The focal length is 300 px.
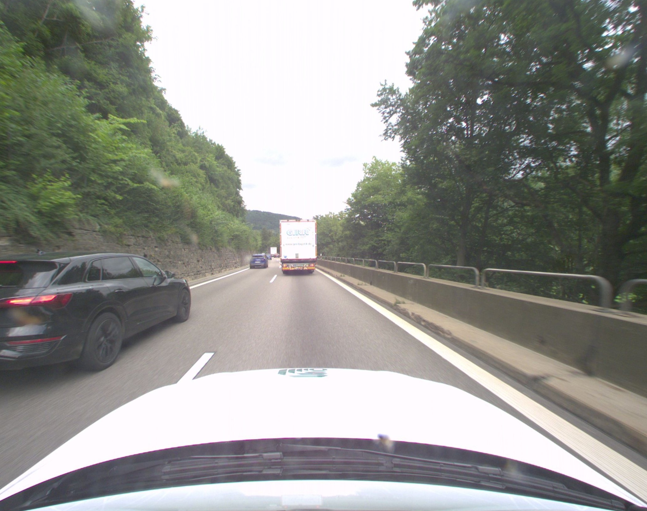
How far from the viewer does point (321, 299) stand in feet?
33.4

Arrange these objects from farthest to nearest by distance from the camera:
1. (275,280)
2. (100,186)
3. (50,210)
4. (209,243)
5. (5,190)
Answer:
(209,243) → (275,280) → (100,186) → (50,210) → (5,190)

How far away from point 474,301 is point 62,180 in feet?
39.3

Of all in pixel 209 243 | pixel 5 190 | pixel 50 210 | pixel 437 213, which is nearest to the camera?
pixel 5 190

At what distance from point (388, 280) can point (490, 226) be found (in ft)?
38.1

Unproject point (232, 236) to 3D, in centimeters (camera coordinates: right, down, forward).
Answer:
(-1054, -216, 3376)

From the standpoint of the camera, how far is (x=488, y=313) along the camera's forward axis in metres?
5.56

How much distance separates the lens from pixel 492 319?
214 inches

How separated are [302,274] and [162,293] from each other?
18201mm

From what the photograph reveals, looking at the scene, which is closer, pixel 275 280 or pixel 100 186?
pixel 100 186

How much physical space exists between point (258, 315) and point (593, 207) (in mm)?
13989

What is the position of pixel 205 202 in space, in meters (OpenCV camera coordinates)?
(-10.54, -4.60, 25.89)

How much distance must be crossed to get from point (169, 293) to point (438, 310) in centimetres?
610

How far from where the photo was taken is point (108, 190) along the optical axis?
10.4m

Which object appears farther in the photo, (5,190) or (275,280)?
(275,280)

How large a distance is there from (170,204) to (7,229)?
994 centimetres

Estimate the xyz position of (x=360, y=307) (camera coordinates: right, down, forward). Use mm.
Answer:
(1003, 1472, 8754)

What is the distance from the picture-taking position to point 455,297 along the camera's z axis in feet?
21.9

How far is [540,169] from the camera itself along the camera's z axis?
18811 mm

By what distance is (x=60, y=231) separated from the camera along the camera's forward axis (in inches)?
304

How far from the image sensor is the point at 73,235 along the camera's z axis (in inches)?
326

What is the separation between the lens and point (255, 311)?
8.08 meters

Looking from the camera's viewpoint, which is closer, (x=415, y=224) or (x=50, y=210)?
(x=50, y=210)
